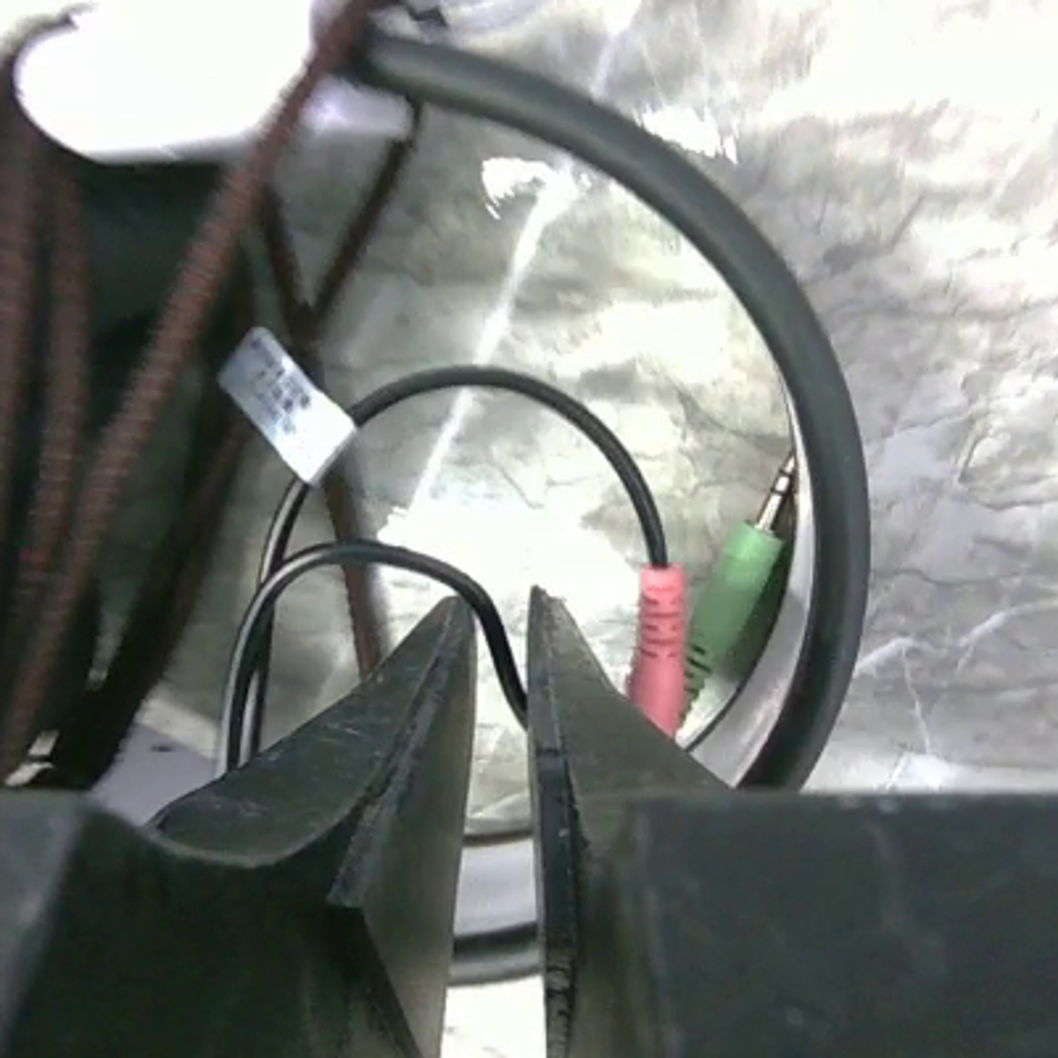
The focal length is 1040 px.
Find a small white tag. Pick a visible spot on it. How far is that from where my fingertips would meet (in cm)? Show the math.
Where the fingertips would meet: pixel (497, 622), depth ≈ 14.9 cm
Small white tag: pixel (307, 426), depth ≈ 17.1 cm
Forward = object depth − fingertip depth = 17.1 − 14.9 = 2.2 cm
Right of the fingertips ≈ -3.2 cm
Down from the fingertips ≈ -3.0 cm
Total distance = √(forward² + right² + down²) = √(2.2² + (-3.2)² + (-3.0)²) = 4.9 cm
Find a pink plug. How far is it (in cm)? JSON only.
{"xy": [658, 663], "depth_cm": 16.0}
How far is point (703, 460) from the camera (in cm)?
17.0
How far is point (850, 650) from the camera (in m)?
0.138
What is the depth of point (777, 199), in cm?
15.8
